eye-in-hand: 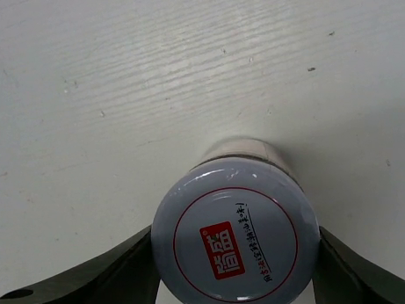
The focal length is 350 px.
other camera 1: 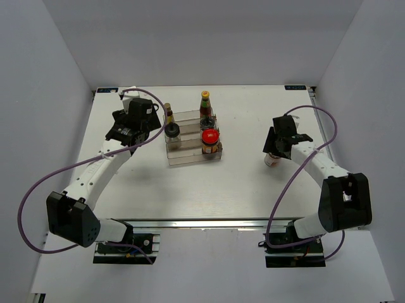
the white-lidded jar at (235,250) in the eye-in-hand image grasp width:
59 millimetres
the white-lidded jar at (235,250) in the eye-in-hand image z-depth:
119 millimetres
